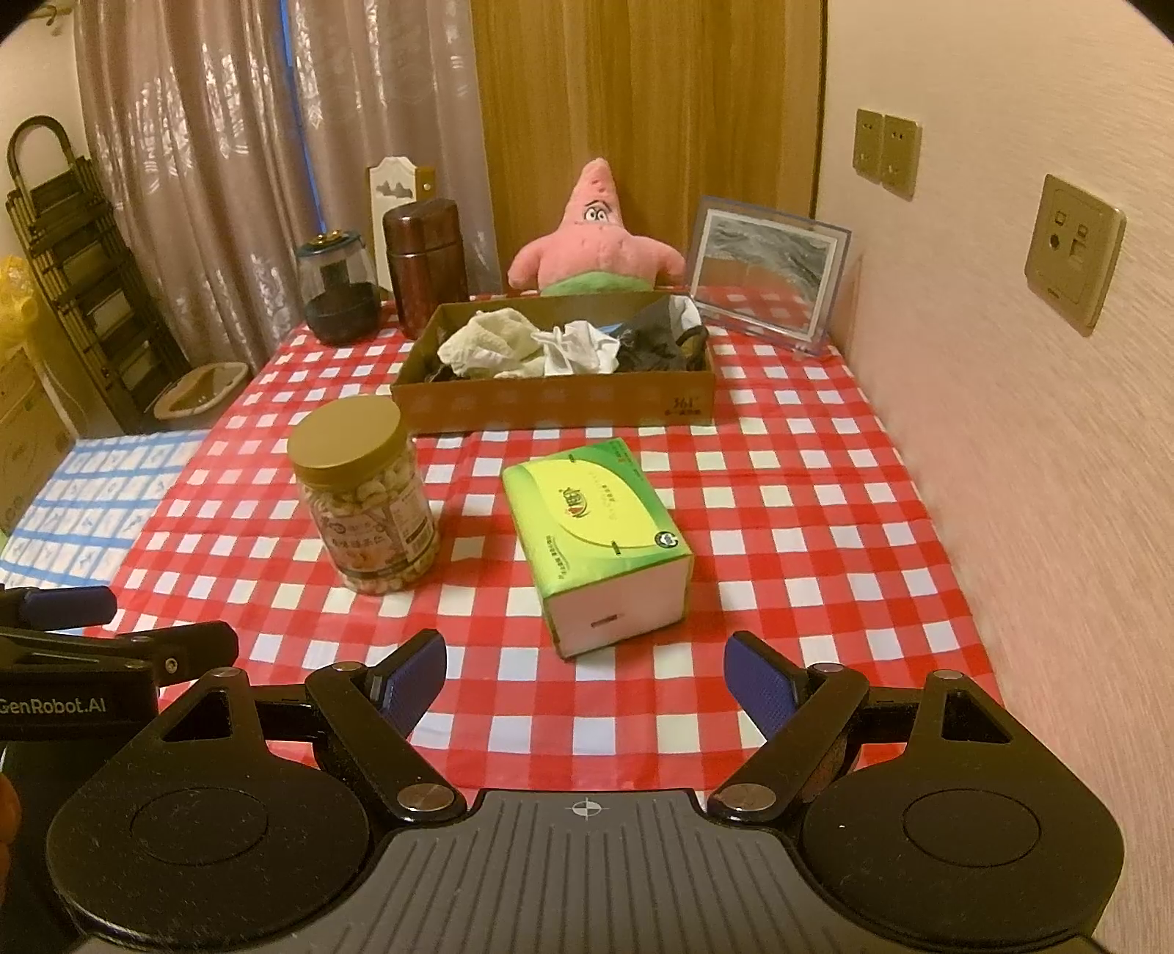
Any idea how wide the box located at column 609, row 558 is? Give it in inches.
3.8
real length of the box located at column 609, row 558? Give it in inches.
5.6
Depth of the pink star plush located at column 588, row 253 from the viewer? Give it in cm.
66.0
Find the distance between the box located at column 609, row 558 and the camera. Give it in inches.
13.1
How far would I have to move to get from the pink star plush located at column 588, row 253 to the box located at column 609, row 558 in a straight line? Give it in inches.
19.1
